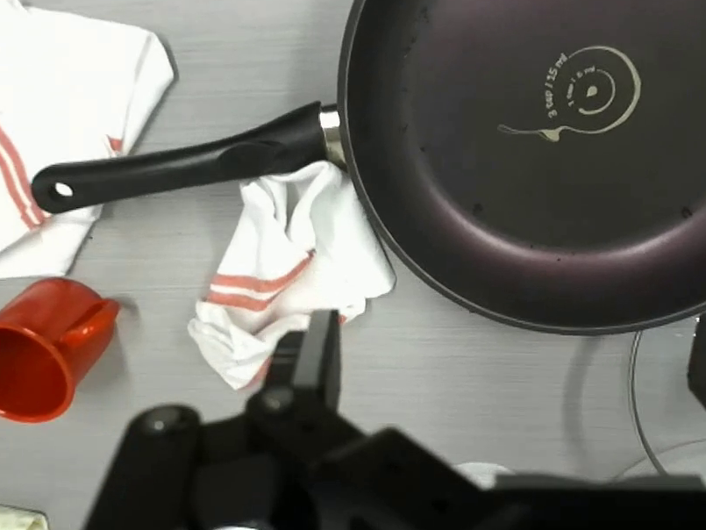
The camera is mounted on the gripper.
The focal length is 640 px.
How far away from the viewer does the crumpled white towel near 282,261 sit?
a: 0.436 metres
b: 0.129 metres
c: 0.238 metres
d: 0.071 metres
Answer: a
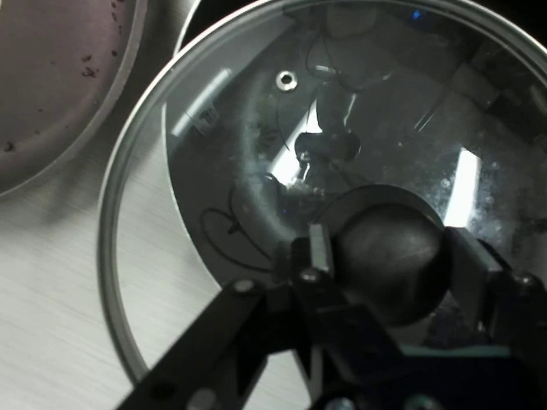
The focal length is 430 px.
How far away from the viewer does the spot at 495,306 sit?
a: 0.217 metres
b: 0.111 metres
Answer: b
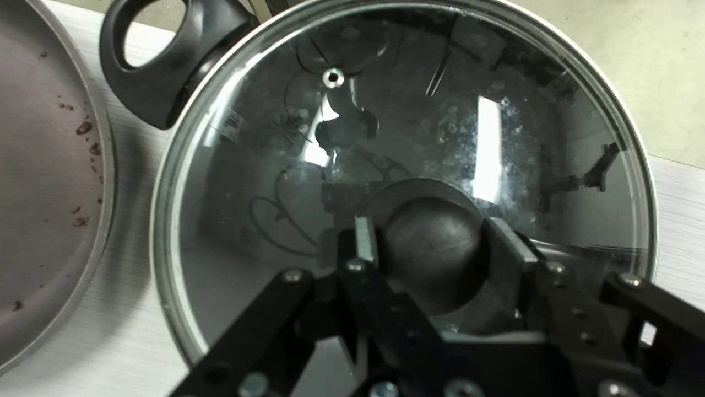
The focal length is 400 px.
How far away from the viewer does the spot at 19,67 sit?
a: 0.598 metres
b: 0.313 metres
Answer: b
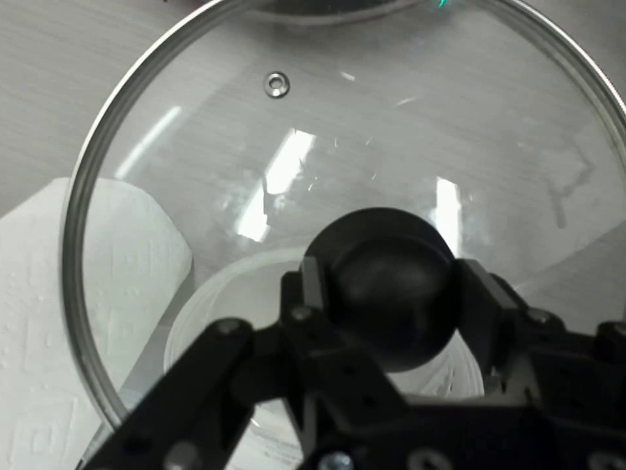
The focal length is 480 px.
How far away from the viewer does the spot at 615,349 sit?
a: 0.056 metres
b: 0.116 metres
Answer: b
